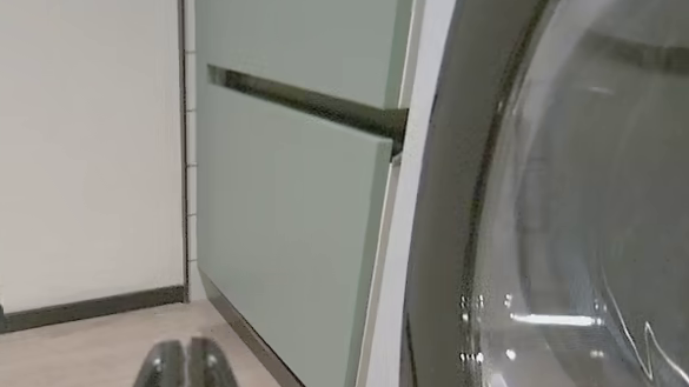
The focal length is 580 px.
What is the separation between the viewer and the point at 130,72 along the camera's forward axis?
3.191 ft

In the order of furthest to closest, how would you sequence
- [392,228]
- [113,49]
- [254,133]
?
[113,49] > [254,133] > [392,228]

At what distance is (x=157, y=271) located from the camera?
3.791ft

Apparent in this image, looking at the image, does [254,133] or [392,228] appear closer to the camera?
[392,228]

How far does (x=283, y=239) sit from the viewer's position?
0.80 meters

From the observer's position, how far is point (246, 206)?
87.8cm

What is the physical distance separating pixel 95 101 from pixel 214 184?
0.818 ft

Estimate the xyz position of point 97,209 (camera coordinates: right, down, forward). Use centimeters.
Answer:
(-45.1, 2.4, 100.8)

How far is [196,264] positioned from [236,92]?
0.40 metres

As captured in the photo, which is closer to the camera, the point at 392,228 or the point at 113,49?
the point at 392,228

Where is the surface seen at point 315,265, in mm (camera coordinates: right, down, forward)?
(-36, 89, 728)

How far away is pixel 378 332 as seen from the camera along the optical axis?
2.141ft

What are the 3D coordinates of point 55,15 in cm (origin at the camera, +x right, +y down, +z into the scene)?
(-45.7, -29.3, 89.1)

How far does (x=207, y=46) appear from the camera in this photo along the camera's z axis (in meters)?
0.95

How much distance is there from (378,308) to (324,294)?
92 millimetres

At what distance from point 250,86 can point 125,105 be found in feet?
0.84

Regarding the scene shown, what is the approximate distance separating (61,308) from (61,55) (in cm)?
49.1

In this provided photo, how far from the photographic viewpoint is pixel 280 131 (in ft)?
2.54

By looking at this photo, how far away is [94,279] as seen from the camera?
1.08 meters

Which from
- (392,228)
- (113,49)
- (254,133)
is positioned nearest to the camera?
(392,228)

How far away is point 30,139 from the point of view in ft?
2.96

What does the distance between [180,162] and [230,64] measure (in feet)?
0.89
